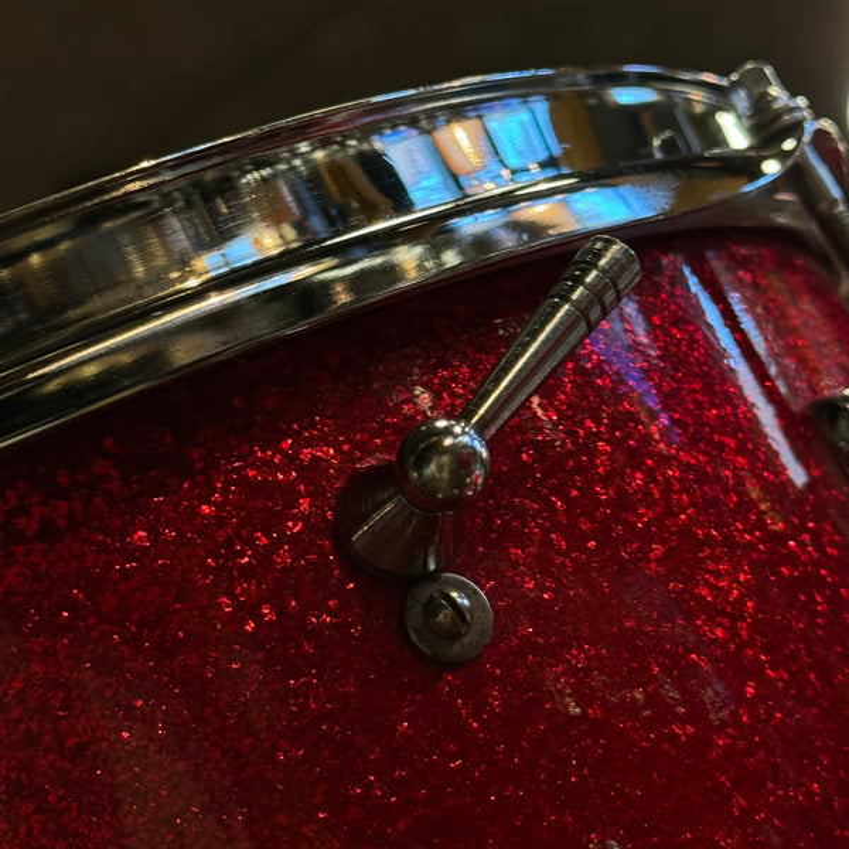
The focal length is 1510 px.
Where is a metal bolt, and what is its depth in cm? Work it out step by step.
Pixel: (447, 619)
Endpoints: (418, 583), (478, 653)
Span in pixels = √((478 - 418)² + (653 - 583)²) = 92 px
Real span ≈ 1.0 cm
Distance from the camera = focal length × real span / span in pixels = 1510 × 1.0 / 92 = 16.4 cm
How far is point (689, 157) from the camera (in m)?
0.209
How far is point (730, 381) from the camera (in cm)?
19.9
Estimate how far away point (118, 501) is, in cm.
16.5
